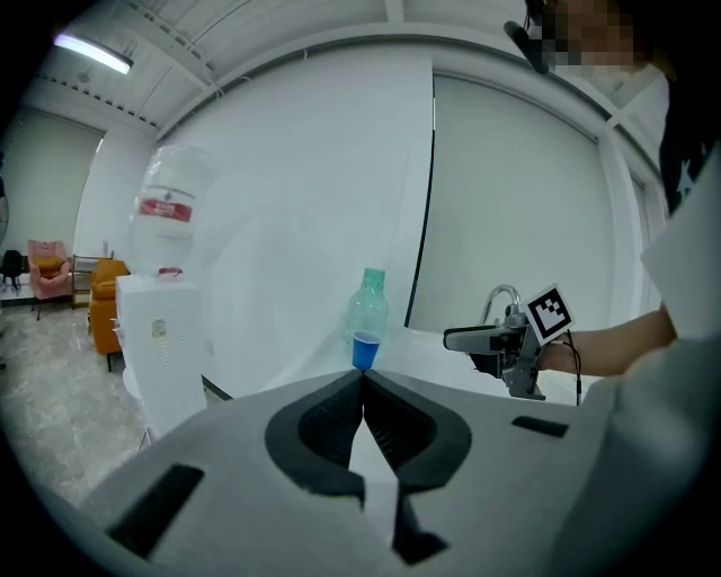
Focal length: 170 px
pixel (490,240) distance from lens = 688 mm
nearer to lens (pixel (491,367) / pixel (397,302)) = Pixel (491,367)
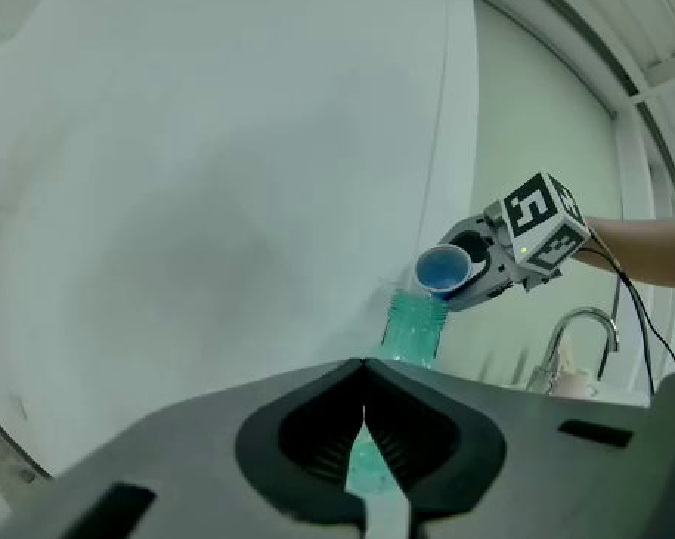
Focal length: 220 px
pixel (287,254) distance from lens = 335 mm
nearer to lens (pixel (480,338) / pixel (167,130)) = Pixel (167,130)
